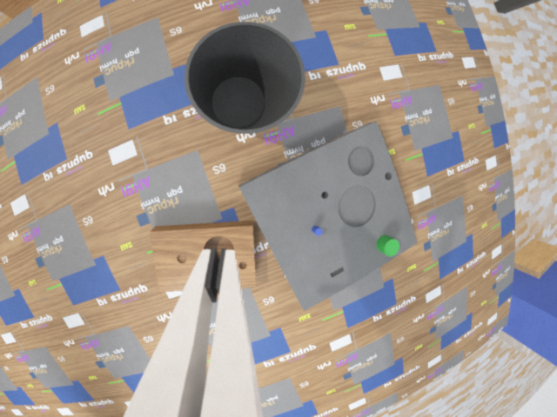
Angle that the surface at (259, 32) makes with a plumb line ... 8°
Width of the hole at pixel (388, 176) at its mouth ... 1 centimetre
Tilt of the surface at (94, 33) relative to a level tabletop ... 0°
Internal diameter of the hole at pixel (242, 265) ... 1 centimetre
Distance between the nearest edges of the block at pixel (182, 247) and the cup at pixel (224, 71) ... 10 centimetres
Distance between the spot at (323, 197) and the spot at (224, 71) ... 17 centimetres
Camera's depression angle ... 75°
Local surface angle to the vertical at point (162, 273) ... 90°
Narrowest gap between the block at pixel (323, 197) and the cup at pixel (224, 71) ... 5 centimetres
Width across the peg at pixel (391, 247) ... 2 centimetres
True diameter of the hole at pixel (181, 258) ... 1 centimetre
